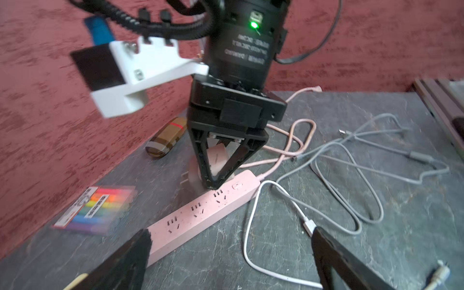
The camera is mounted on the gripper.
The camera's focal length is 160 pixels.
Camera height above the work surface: 10.3 in
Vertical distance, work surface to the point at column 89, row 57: 10.0 in
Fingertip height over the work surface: 6.5 in
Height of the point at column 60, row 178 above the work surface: 1.8 in
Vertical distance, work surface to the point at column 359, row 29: 5.8 in
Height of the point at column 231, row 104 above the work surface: 8.5 in
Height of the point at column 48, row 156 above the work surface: 3.9 in
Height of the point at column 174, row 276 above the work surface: 0.0 in
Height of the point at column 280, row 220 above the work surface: 0.0 in
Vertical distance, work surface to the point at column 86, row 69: 9.8 in
